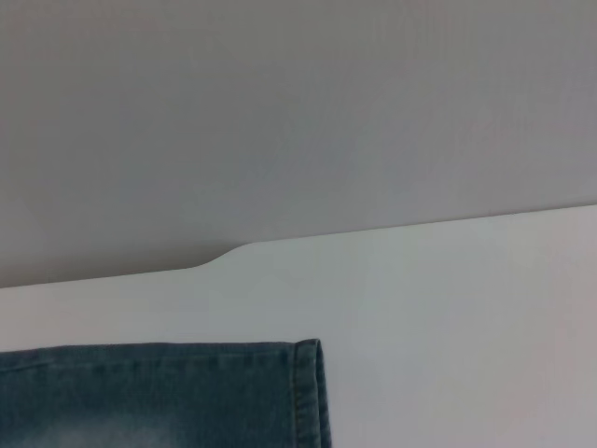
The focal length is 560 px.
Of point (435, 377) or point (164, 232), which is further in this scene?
point (164, 232)

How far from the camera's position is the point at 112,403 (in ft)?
1.402

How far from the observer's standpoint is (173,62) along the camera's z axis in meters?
0.399

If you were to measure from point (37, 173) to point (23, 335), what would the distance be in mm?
146

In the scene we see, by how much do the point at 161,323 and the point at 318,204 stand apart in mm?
170

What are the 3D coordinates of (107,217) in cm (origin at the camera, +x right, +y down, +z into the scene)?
(-18.0, -0.7, 51.9)

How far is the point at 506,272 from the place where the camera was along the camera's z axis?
461 millimetres

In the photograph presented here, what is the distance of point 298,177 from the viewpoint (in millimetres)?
476

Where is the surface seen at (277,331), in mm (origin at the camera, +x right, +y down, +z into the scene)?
(-22, 86, 457)

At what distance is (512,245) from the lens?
480mm

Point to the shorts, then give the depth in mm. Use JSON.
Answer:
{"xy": [187, 391], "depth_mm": 422}

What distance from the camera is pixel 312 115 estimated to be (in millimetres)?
427

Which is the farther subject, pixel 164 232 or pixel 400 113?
pixel 164 232

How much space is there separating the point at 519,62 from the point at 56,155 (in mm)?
360

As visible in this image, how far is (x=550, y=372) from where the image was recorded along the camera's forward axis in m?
0.390

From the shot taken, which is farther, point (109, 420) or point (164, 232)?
point (164, 232)

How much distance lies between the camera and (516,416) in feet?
1.218

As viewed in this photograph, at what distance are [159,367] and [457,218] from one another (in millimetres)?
285
